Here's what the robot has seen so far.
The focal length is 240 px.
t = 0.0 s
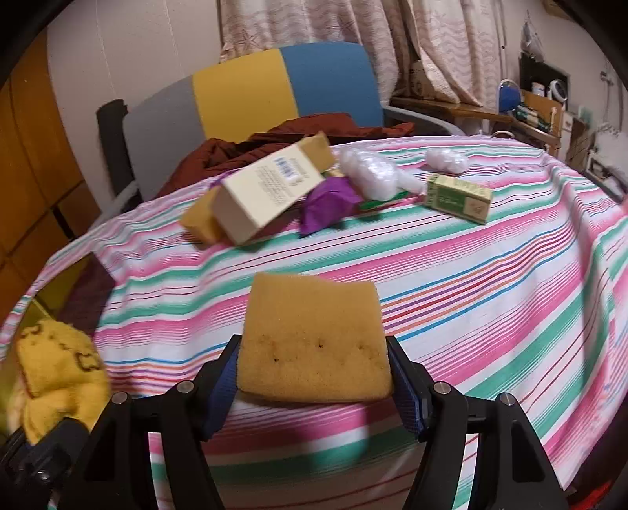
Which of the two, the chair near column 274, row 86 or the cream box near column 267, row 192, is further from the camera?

the chair

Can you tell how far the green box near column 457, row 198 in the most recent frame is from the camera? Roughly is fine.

about 0.20 m

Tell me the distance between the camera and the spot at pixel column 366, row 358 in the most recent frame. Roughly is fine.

about 0.10 m

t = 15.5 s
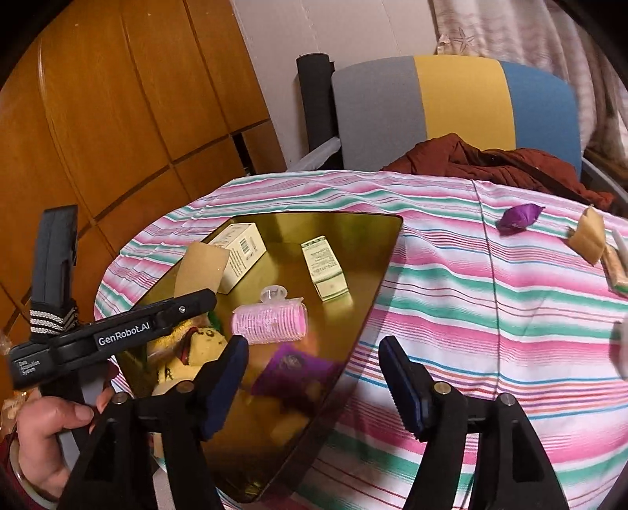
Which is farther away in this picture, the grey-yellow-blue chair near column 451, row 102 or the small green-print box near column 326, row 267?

the grey-yellow-blue chair

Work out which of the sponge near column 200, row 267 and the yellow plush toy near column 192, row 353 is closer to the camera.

the yellow plush toy

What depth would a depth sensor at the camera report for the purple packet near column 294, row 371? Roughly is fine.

about 0.19 m

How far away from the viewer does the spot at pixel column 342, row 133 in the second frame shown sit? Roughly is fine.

about 0.91 m

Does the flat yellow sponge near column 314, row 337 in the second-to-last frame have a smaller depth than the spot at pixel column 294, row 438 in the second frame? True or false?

true

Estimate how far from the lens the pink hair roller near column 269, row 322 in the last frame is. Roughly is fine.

about 0.20 m

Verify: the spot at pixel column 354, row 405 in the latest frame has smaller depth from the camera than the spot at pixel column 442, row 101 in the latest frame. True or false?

true

